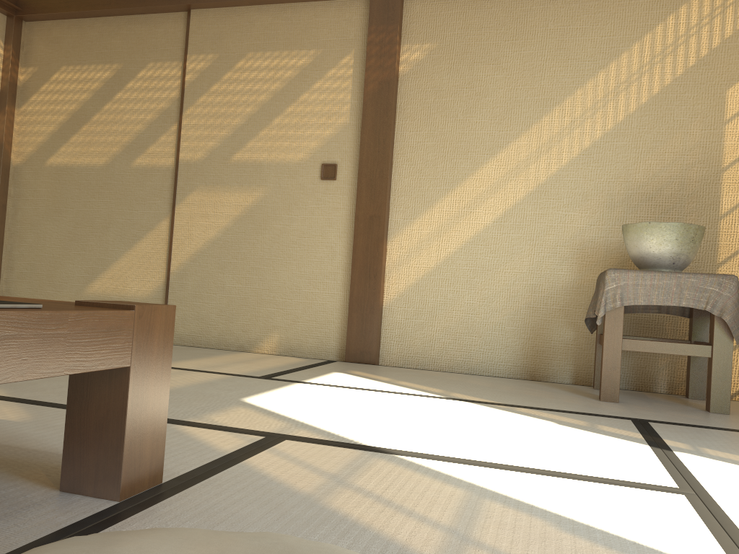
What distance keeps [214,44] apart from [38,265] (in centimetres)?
199

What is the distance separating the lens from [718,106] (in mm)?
3360

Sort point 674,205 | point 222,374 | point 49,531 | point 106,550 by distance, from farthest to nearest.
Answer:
point 674,205 > point 222,374 > point 49,531 > point 106,550

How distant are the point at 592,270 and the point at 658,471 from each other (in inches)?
78.5

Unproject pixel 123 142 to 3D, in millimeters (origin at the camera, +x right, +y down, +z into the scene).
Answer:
(-1693, -925, 4396)

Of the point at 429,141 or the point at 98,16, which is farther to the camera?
the point at 98,16

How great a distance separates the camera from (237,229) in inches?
161

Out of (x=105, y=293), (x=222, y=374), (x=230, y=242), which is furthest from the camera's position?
(x=105, y=293)

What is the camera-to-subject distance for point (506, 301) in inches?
142

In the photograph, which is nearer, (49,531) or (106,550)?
(106,550)

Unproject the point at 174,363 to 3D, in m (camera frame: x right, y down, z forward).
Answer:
(-0.96, 0.42, 3.14)

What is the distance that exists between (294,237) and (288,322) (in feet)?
1.74

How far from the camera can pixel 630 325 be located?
11.2 ft

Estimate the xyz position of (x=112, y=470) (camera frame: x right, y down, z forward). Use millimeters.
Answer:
(-457, 345, 1138)

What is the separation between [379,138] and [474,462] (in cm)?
255

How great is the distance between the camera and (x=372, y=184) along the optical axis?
378cm

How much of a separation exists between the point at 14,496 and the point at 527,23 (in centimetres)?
348

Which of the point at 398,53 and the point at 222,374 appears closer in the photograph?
the point at 222,374

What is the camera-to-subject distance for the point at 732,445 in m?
2.04

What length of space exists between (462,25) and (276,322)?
2100 mm

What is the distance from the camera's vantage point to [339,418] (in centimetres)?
203

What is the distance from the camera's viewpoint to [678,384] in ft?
11.0

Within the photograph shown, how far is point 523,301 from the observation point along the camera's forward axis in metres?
3.58
